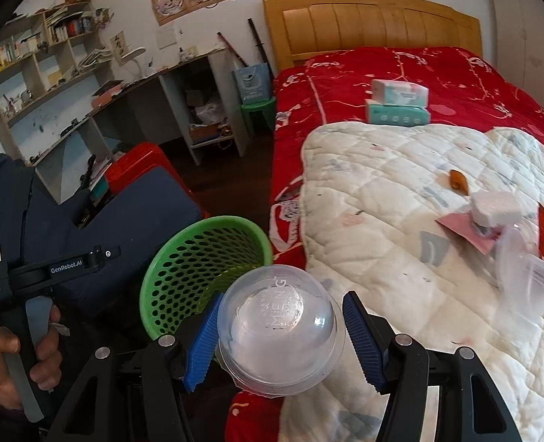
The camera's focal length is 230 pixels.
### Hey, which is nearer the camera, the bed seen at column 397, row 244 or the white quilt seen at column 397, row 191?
The bed.

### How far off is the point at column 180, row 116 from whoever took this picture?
139.8 centimeters.

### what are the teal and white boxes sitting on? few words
the red bedding

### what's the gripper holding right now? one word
bottle

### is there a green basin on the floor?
Yes, there's a round green basin on the floor beside the bed.

